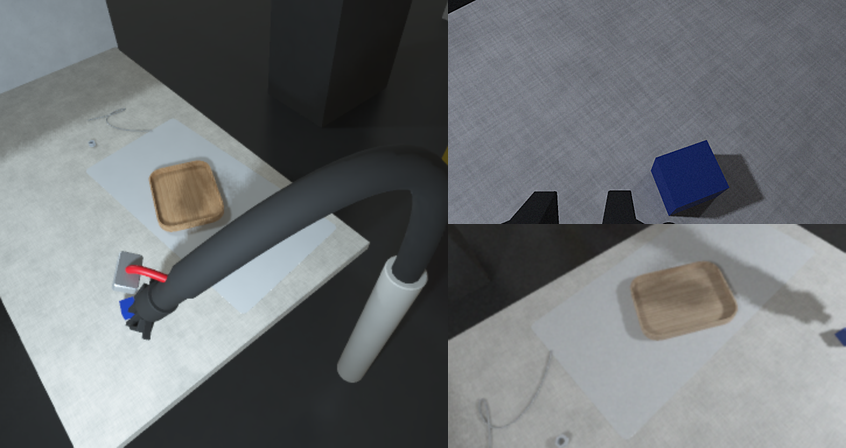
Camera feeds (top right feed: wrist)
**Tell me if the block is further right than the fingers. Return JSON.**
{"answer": true}

